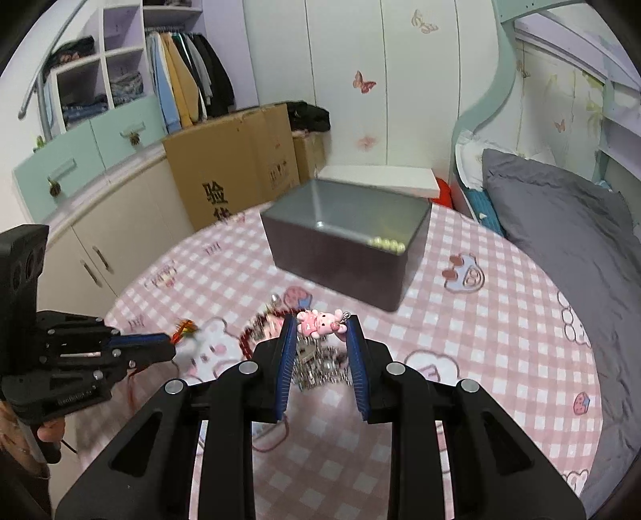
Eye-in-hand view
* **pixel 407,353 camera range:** 6.9 in
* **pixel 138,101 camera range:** 26.7 in
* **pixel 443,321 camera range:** 7.5 in
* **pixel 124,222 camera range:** 27.9 in
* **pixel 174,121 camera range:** 33.1 in
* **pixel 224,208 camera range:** 36.2 in
